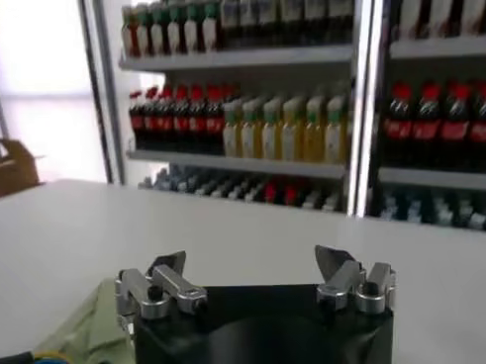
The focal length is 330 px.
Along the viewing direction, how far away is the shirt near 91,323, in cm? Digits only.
29.2
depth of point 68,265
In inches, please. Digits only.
14.9
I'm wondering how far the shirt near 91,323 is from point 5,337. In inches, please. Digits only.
2.8
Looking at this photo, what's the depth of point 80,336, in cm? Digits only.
27.5
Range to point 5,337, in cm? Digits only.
28.0
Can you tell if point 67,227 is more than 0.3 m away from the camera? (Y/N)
Y
